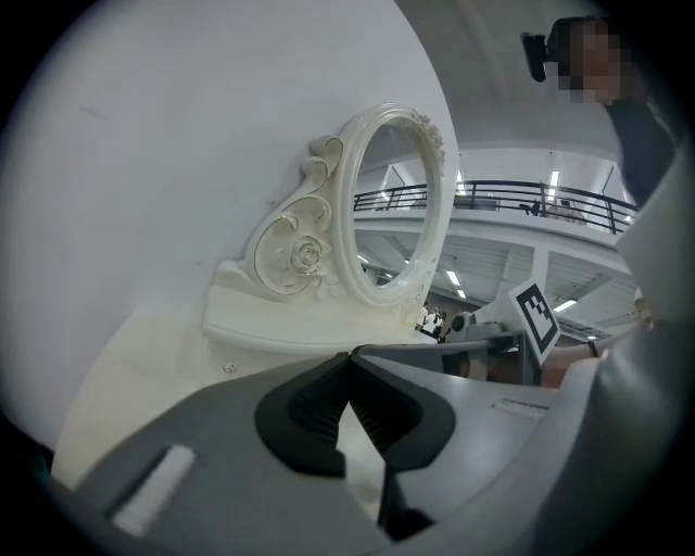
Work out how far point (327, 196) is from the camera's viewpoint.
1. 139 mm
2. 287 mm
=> 2. 287 mm
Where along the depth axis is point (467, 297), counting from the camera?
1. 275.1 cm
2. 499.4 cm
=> 2. 499.4 cm
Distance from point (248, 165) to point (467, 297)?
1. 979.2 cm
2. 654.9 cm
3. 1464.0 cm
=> 2. 654.9 cm
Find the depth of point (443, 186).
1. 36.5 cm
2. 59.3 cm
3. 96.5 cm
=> 2. 59.3 cm
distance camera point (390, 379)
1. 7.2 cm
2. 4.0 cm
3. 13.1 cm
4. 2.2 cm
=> 1. 7.2 cm
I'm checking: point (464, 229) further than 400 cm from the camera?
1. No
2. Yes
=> 1. No
